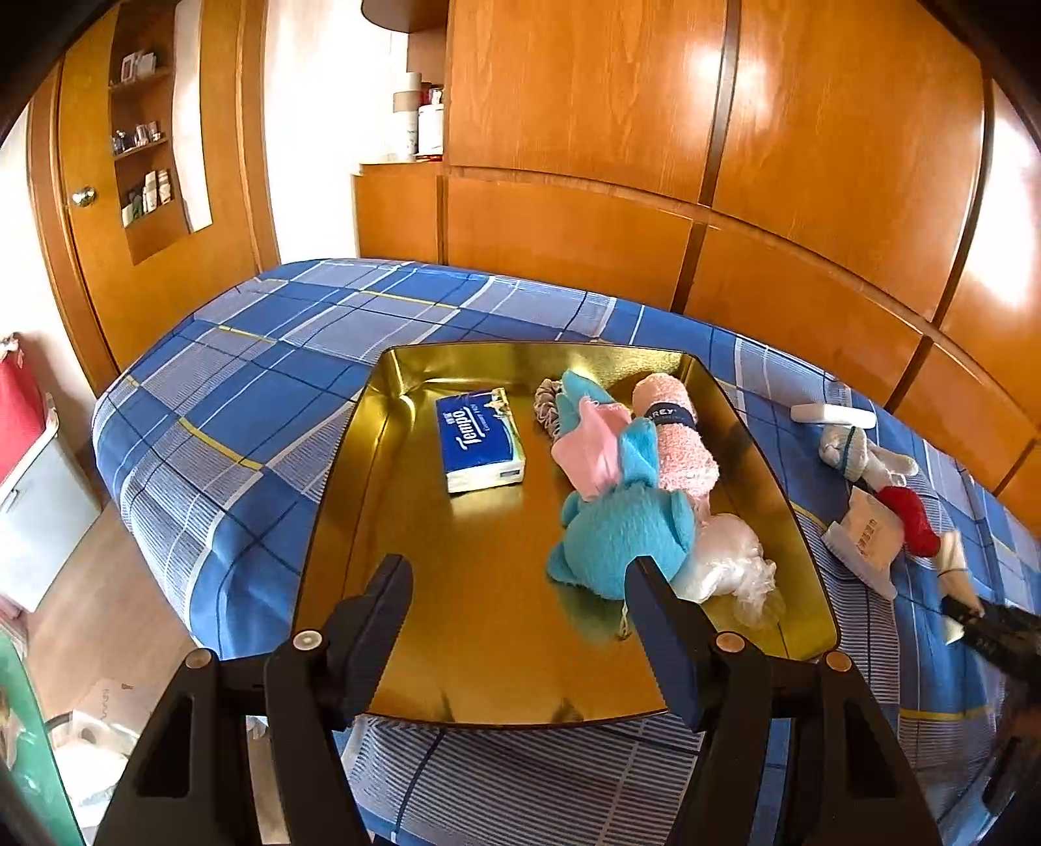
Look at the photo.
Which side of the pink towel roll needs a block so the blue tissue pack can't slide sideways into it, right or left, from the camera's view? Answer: left
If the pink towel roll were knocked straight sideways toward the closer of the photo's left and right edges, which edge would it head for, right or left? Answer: right
